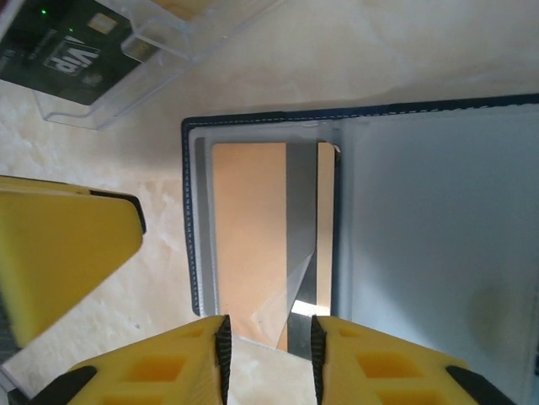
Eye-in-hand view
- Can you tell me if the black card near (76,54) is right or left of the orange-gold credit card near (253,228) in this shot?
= left
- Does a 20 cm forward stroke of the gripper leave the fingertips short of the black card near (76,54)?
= No
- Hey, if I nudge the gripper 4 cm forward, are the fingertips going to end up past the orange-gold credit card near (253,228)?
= No
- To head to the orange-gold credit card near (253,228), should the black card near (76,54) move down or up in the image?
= down
